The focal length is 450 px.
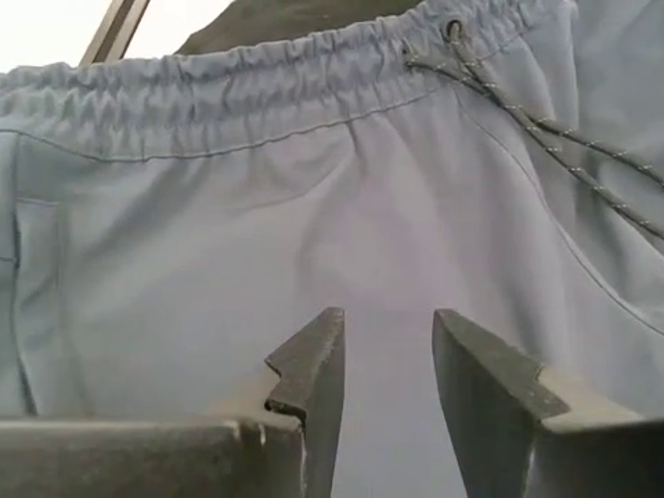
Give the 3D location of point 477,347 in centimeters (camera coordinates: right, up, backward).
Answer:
(2.6, -1.8, -7.9)

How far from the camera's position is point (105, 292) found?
182mm

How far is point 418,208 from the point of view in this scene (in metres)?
0.212

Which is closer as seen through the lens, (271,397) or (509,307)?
(271,397)

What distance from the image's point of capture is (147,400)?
0.170m

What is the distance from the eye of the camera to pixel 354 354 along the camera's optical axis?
18.8 centimetres

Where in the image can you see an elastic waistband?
(245,97)

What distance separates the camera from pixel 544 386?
6.5cm

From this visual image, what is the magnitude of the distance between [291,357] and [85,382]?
0.131 metres

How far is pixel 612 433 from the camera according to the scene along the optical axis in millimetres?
43

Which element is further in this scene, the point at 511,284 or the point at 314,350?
the point at 511,284

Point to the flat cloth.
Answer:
(383, 275)

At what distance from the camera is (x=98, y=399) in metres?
0.169

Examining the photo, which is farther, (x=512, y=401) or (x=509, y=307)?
(x=509, y=307)

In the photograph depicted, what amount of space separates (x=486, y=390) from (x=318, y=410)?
1.06 inches

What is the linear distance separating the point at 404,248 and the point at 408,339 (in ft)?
0.136

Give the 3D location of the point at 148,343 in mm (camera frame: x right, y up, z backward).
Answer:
(-72, -37, -176)

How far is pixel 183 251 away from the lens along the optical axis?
0.190 m
